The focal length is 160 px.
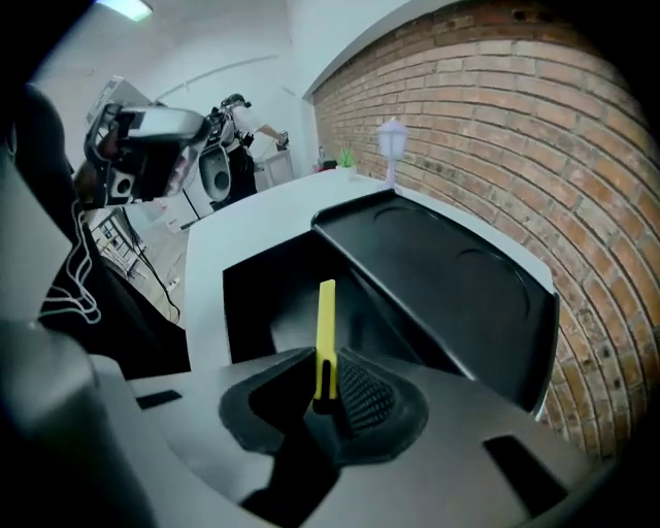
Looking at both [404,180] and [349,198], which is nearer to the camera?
[349,198]

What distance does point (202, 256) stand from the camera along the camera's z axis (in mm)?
283

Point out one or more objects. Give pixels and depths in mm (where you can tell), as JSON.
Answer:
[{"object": "slim yellow utility knife", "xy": [325, 331], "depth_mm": 112}, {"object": "open black rectangular box", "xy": [257, 308]}]

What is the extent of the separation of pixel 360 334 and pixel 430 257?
99 mm

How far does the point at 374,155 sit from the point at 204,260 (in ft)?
3.45

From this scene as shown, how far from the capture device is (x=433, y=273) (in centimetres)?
10.7

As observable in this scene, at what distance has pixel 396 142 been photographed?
0.851ft

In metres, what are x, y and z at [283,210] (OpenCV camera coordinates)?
(-0.118, -0.136, 0.366)

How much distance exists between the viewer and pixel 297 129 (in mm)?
1655

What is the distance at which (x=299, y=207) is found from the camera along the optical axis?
1.200 ft

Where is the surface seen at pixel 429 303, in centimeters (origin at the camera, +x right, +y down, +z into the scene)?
(6.5, 2.5, 9.1)

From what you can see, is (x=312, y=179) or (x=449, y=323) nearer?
(x=449, y=323)

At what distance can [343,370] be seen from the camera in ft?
0.30

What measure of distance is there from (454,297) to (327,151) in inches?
79.72

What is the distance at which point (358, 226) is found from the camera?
6.19 inches

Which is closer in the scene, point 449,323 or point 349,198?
point 449,323

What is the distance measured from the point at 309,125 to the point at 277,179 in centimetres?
88.5

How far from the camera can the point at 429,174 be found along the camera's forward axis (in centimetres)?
53.3
